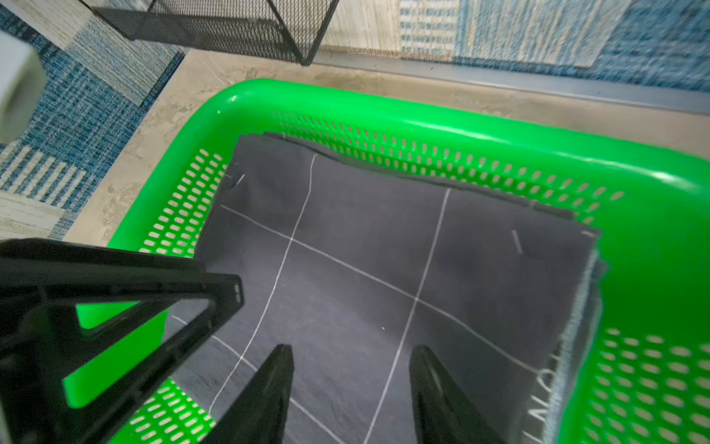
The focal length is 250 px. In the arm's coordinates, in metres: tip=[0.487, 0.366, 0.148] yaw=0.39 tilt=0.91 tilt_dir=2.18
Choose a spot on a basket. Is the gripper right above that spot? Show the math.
Basket: pixel (634, 190)
Going straight down, the gripper lands at: (381, 353)
Gap right in the picture ~ 0.134 m
Gap up in the picture ~ 0.071 m
Picture right, in the arm's axes = (cos(yaw), sin(yaw)) = (cos(0.39), sin(0.39)) = (0.925, 0.380)
Picture up, in the arm's axes = (-sin(yaw), cos(yaw)) = (-0.380, 0.925)
Move = gap right * picture right + gap up * picture up = 0.134 * (0.925, 0.380) + 0.071 * (-0.380, 0.925) = (0.097, 0.117) m
Target = tip + move = (0.487, 0.366) + (0.097, 0.117) = (0.584, 0.483) m
Distance to move = sqrt(0.097**2 + 0.117**2) = 0.152 m
Lined up (within 0.02 m)? 0.152 >= 0.02, so no
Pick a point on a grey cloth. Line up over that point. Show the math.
Grey cloth: pixel (482, 298)
Going straight down, the gripper lands at: (381, 353)
Gap right in the picture ~ 0.060 m
Gap up in the picture ~ 0.028 m
Picture right, in the arm's axes = (cos(yaw), sin(yaw)) = (cos(0.39), sin(0.39)) = (0.925, 0.380)
Picture up, in the arm's axes = (-sin(yaw), cos(yaw)) = (-0.380, 0.925)
Move = gap right * picture right + gap up * picture up = 0.060 * (0.925, 0.380) + 0.028 * (-0.380, 0.925) = (0.045, 0.049) m
Target = tip + move = (0.487, 0.366) + (0.045, 0.049) = (0.532, 0.415) m
Distance to move = sqrt(0.045**2 + 0.049**2) = 0.067 m
Lined up before the move (within 0.02 m)? 0.067 >= 0.02, so no
